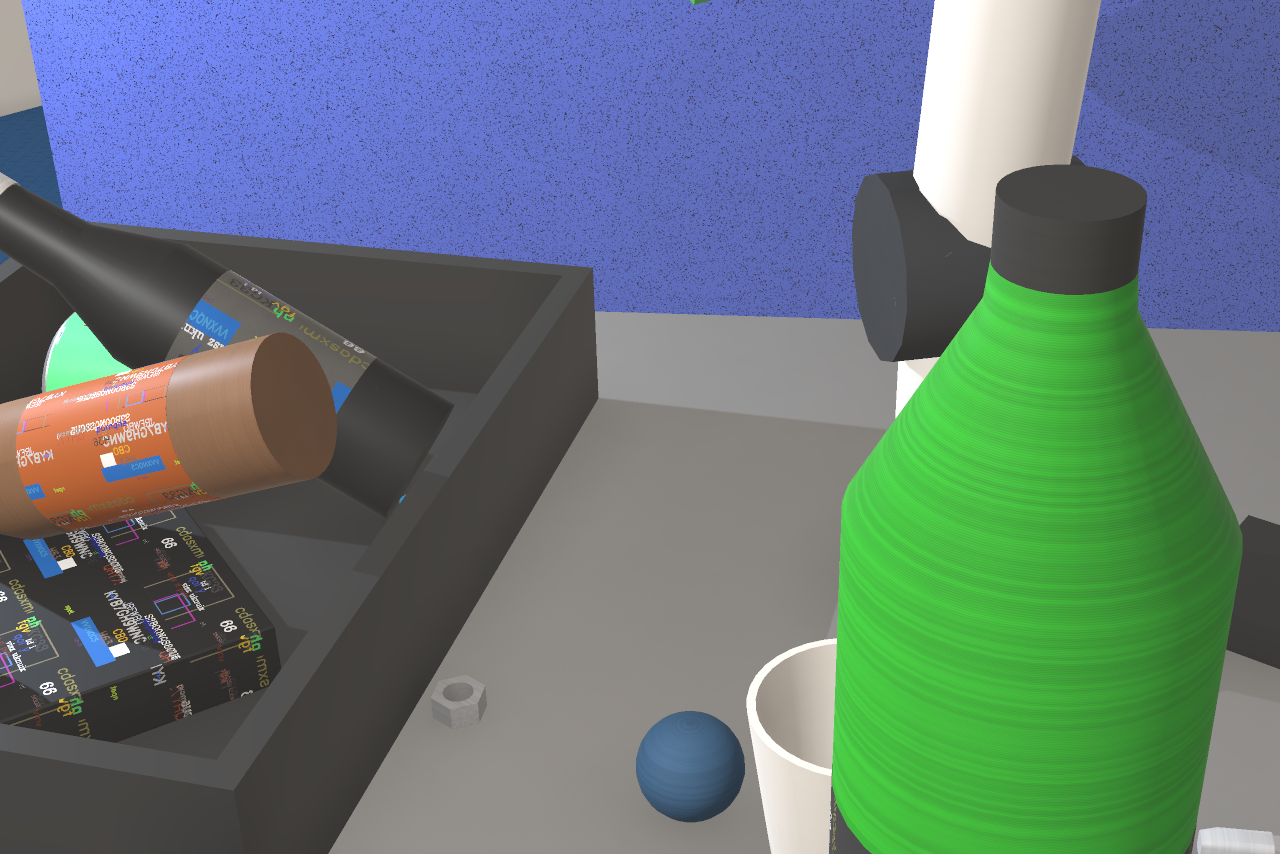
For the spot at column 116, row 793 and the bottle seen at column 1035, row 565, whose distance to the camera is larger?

spot at column 116, row 793

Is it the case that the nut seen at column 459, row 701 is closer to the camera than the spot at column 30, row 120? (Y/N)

Y

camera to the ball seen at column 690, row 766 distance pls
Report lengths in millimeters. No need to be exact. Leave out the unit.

633

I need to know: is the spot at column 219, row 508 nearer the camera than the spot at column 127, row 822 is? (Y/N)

N

